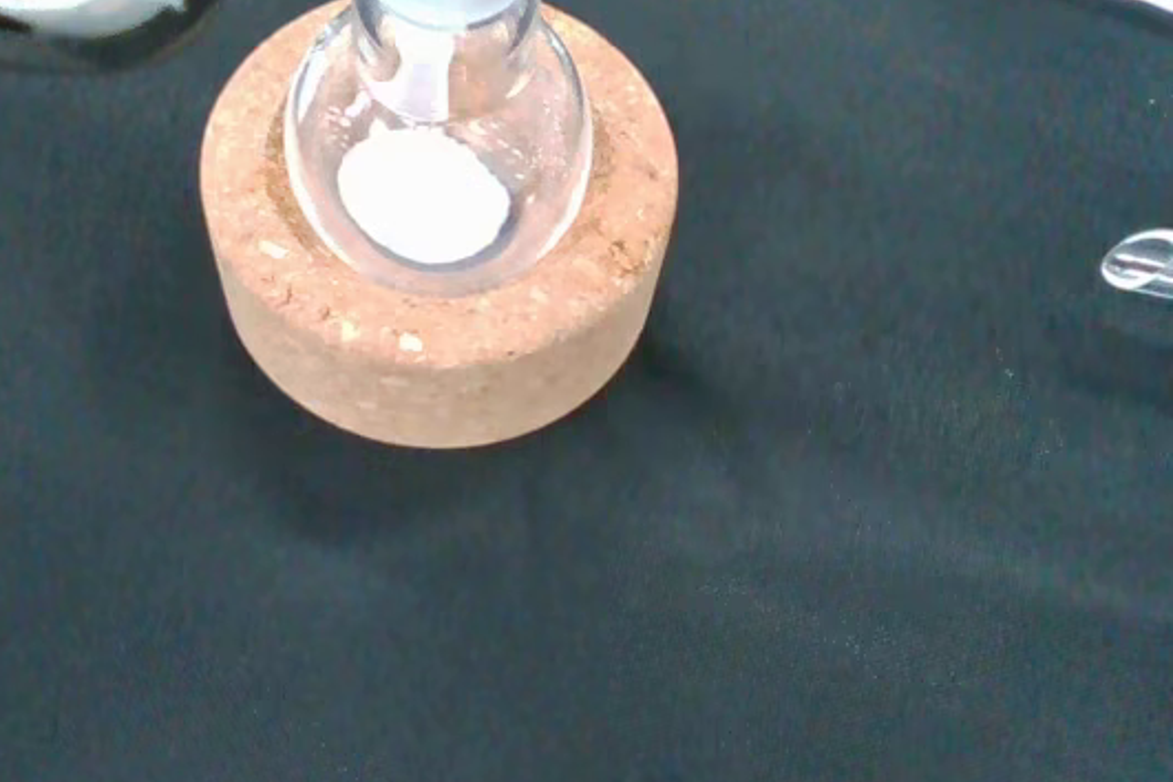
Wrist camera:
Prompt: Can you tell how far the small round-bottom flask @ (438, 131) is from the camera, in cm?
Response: 20.4 cm.

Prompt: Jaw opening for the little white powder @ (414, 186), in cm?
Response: 2.5 cm.

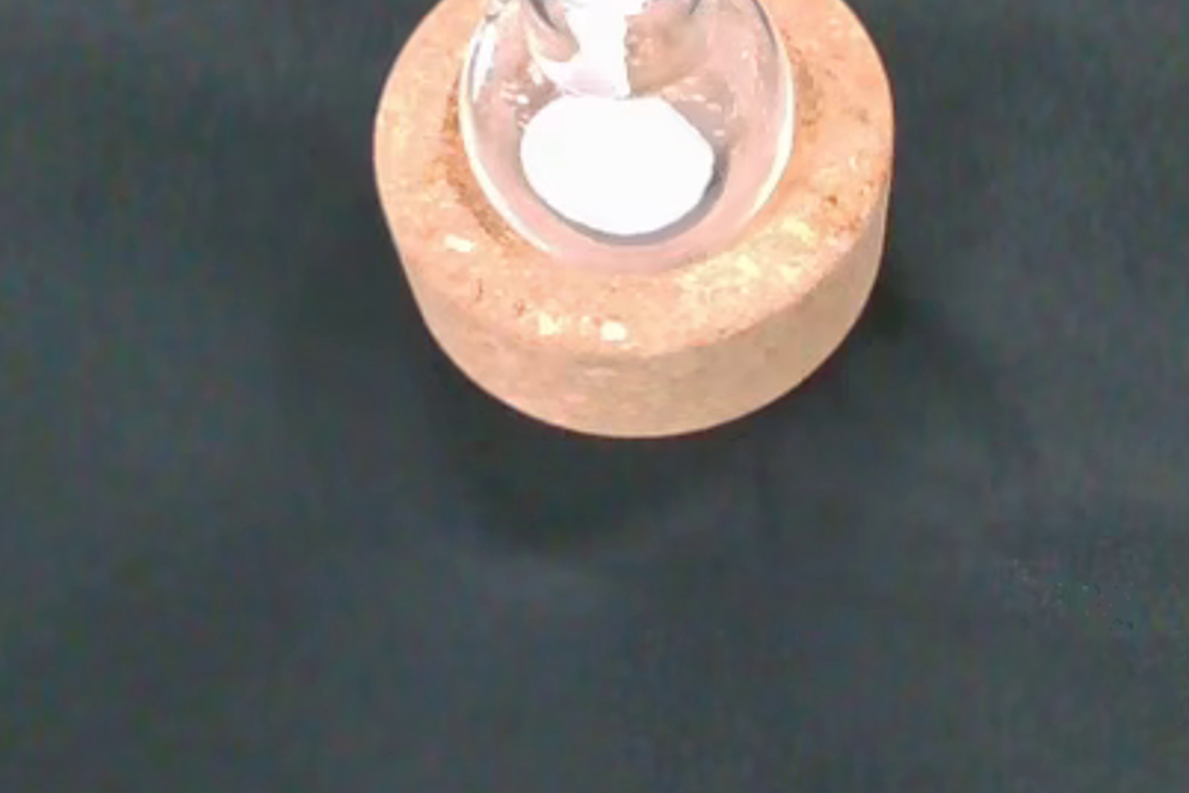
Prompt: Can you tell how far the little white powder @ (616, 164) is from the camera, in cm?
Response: 26.2 cm.

